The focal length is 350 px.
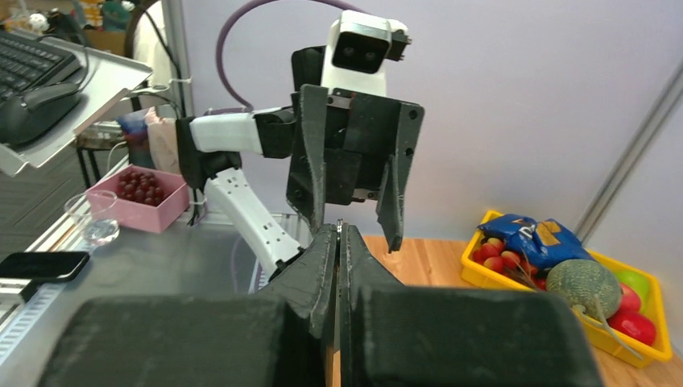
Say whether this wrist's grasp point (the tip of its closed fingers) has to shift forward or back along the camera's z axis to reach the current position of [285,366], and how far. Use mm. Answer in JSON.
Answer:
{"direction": "back", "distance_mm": 111}

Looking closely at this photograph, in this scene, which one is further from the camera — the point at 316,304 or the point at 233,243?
the point at 233,243

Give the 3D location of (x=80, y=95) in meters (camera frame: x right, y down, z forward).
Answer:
(-0.333, -0.124, 0.443)

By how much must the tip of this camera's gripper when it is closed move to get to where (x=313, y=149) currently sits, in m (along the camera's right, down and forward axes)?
(-0.012, -0.049, 0.111)

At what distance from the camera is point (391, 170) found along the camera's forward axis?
10.84 inches

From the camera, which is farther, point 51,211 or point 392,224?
point 51,211

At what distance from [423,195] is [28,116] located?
2.466 ft

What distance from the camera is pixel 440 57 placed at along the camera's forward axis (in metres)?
0.69

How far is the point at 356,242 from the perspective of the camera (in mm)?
120

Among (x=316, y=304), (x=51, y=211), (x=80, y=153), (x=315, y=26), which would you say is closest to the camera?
(x=316, y=304)

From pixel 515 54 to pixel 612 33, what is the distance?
0.18 meters

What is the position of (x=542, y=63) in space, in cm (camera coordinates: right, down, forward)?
(41.9, -26.2, 70.2)

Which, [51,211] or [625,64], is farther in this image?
[51,211]

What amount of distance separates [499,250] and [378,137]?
601mm

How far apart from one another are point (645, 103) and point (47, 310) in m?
1.26

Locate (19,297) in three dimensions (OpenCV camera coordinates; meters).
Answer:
(-0.549, 0.183, 0.591)

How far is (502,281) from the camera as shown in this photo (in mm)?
707

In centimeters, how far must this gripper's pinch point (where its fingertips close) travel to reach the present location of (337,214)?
75.2

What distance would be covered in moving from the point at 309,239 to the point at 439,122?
39.8cm

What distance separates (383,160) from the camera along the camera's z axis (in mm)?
310

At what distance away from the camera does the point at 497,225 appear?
2.626ft

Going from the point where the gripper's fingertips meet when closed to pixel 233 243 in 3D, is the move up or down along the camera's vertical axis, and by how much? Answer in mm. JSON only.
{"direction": "down", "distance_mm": 99}

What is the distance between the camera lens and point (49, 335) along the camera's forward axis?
21.96 inches

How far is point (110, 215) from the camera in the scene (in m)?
0.76

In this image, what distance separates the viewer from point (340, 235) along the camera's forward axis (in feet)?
0.43

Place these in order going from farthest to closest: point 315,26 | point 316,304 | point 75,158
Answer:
1. point 75,158
2. point 315,26
3. point 316,304

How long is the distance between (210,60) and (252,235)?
363mm
